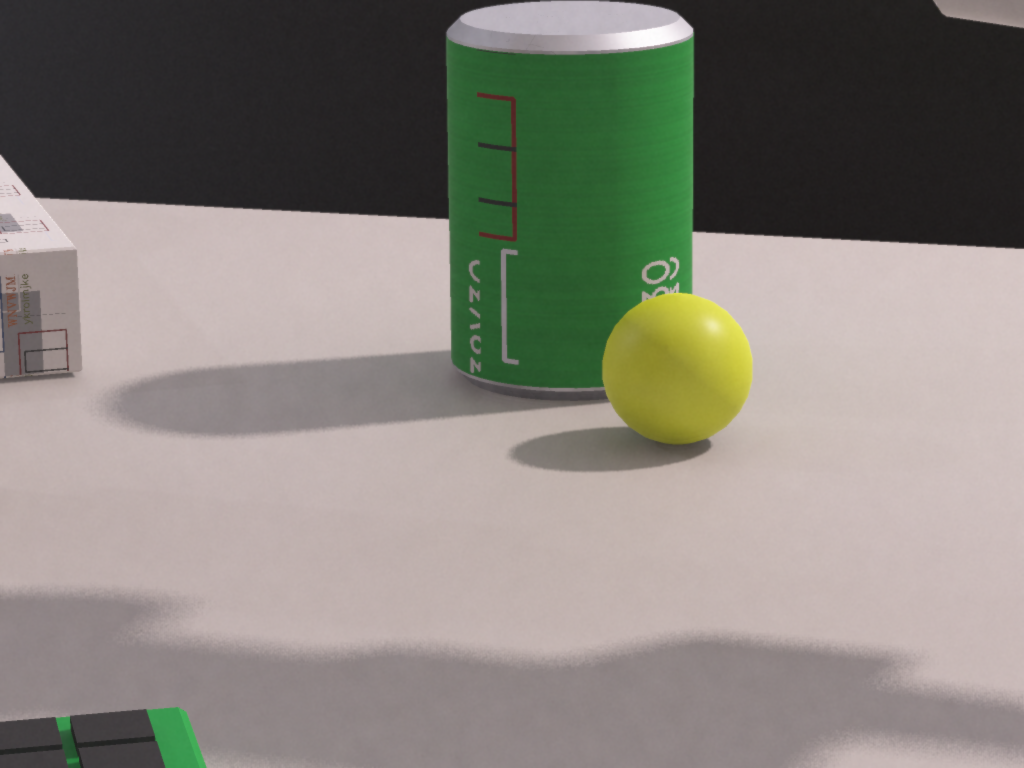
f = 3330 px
is the camera less than 70 centimetres away from the ball near <677, 368>
Return a boolean. False
Estimate how far from the lens the spot at <594, 286> is. A rough figure will do. Approximately 98 centimetres
Is the can near <564, 185> less than 60 centimetres away from where the picture was taken? Return a boolean. False
What's the extra depth of the spot at <985, 198> beyond the spot at <578, 351>? A rough figure will do. Approximately 53 centimetres
What's the straight distance from the ball near <677, 368> over to the can near <564, 185>? A rough figure will do. Approximately 8 centimetres
What is the Euclidean distance between the spot at <594, 286> and the spot at <578, 351>? A rough figure will do. Approximately 2 centimetres
Depth to the spot at <214, 413>, please. A rough figure will do. Approximately 98 centimetres
how far the spot at <667, 426> from the spot at <214, 413>
A rough figure will do. Approximately 14 centimetres
